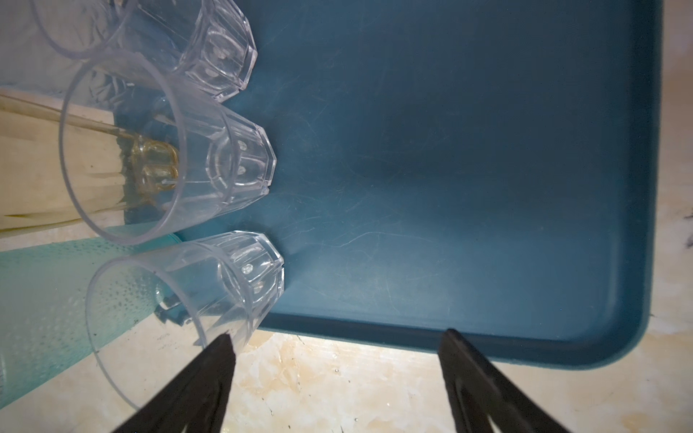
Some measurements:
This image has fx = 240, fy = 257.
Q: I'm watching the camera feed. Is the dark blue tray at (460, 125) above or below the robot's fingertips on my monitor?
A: In the photo, the dark blue tray at (460, 125) is above the robot's fingertips.
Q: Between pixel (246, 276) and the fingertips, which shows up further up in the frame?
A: Pixel (246, 276) is further up in the frame.
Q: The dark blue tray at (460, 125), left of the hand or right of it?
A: It's right for the dark blue tray at (460, 125).
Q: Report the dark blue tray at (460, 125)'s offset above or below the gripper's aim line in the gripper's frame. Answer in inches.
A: Shift 2.5 inches up.
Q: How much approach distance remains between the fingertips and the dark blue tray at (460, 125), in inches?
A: 3.9 inches forward.
